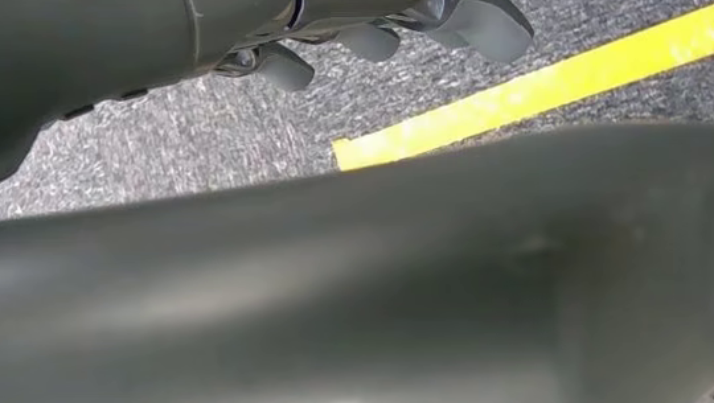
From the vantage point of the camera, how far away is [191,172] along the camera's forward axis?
91.3cm

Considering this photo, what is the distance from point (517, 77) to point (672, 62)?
0.496ft

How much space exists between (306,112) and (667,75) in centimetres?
43.7

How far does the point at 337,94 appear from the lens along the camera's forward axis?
2.441 ft

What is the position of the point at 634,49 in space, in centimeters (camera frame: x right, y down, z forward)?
(27.4, -15.1, 55.5)

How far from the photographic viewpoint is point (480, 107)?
2.122 feet

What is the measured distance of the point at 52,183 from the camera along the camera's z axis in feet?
3.66

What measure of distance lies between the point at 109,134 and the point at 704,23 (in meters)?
0.90

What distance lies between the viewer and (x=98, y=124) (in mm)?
1008

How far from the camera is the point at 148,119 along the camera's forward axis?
0.94 metres

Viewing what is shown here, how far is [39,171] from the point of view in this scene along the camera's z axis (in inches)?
44.42

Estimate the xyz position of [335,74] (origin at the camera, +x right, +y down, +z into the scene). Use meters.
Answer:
(-0.028, -0.165, 0.742)

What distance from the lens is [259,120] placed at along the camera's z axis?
82.0 centimetres

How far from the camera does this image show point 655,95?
553 mm

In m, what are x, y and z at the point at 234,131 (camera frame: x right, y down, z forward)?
(-0.181, -0.104, 0.848)
